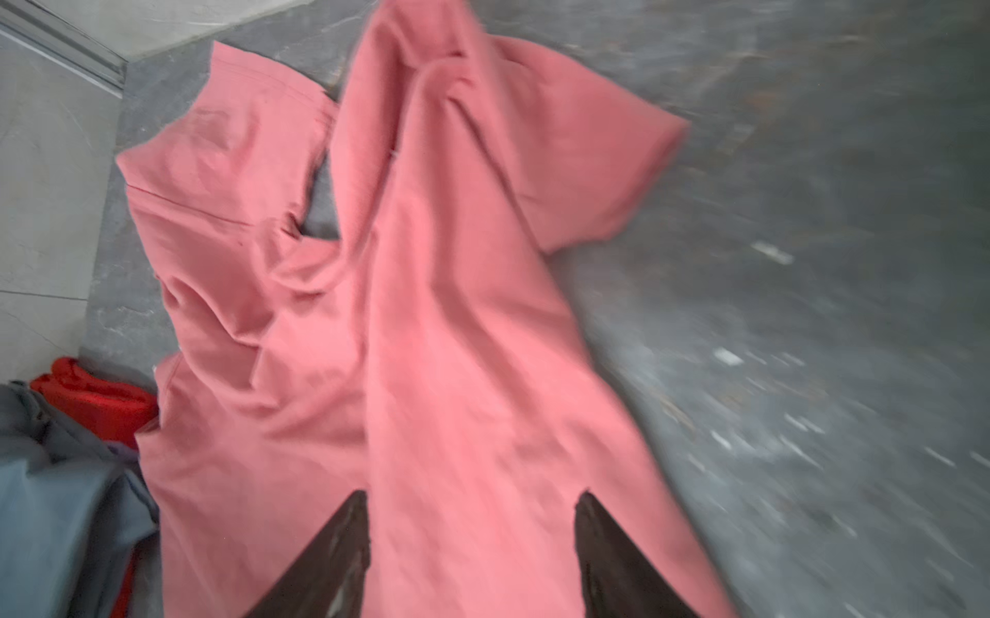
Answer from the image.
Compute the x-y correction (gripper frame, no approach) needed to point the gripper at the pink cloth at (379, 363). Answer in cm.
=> left: 5.5 cm / down: 3.3 cm
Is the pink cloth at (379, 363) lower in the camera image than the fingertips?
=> no
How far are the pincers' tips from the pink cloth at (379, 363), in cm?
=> approx 12.8 cm
